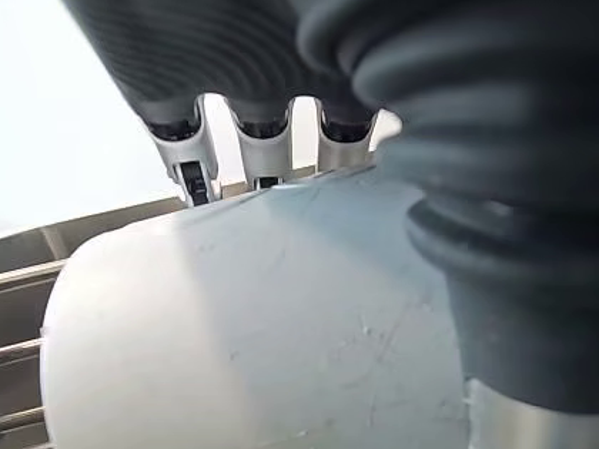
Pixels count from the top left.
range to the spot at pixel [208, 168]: 141 mm
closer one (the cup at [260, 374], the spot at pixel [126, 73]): the cup at [260, 374]
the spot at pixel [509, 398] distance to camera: 61 mm
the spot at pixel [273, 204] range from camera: 87 mm
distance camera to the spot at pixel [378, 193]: 82 mm
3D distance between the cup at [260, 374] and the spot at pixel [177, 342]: 16 mm
